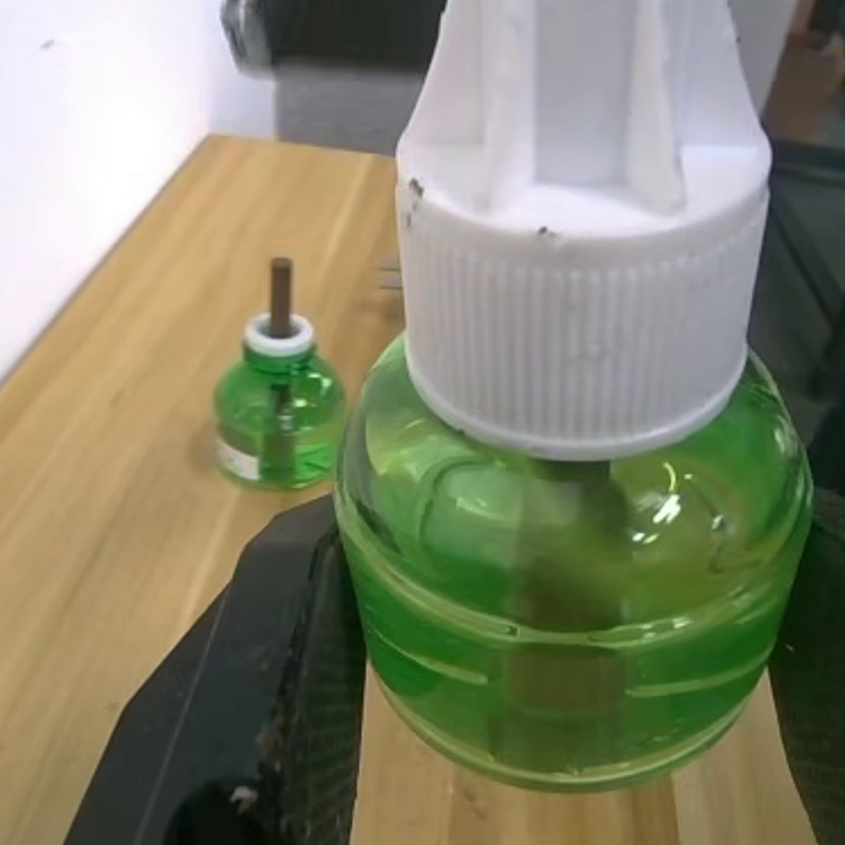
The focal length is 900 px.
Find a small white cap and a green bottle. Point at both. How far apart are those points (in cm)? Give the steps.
Small white cap: at (586, 150), depth ~ 5.8 cm
Green bottle: at (279, 398), depth ~ 28.7 cm
Gap across the image ~ 7.2 cm
Depth gap = 28.7 - 5.8 = 22.9 cm
Straight-line distance = sqrt(gap across the image**2 + depth gap**2) = sqrt(7.2**2 + 22.9**2) = 24.0 cm
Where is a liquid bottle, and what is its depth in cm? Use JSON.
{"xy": [575, 475], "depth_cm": 6.7}
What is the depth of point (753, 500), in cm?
7.1
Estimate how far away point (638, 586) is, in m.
0.070
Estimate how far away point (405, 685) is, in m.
0.081
